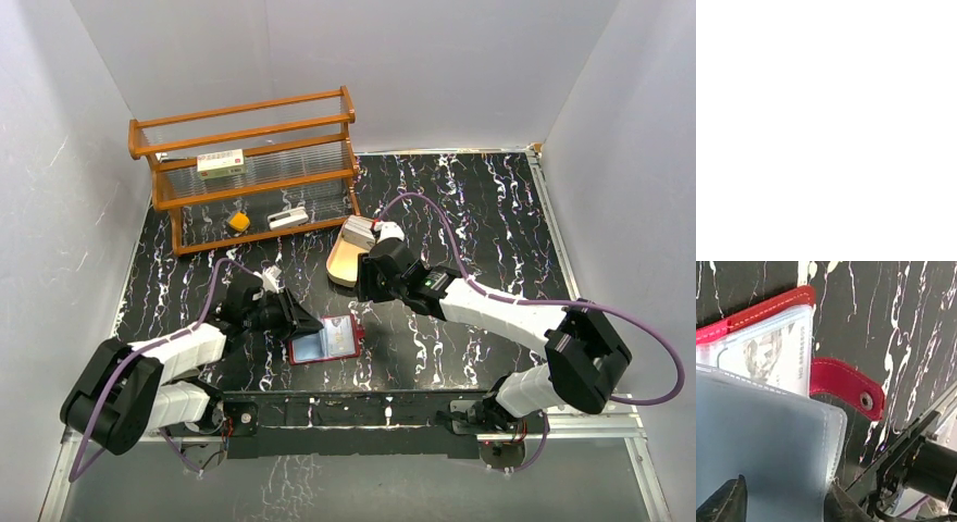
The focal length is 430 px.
The raised bluish pocket leaf at 764,468 has a depth from the camera of 0.139 meters.
The range from the camera to the spot at pixel 890,293 is 0.307 meters.
The image puts the spot at pixel 934,471 at a depth of 0.500 meters.
The vector from the spot at pixel 890,293 to the raised bluish pocket leaf at 764,468 has a length of 0.201 meters.
Looking at the spot at pixel 745,409 and the spot at pixel 783,388, the one further back is the spot at pixel 783,388.
Measured from the camera, the closer of the spot at pixel 947,426 and the spot at pixel 918,280 is the spot at pixel 918,280.
The spot at pixel 746,464 is at a depth of 0.141 meters.
The distance from the spot at pixel 745,409 to the spot at pixel 934,471 is 0.406 meters.
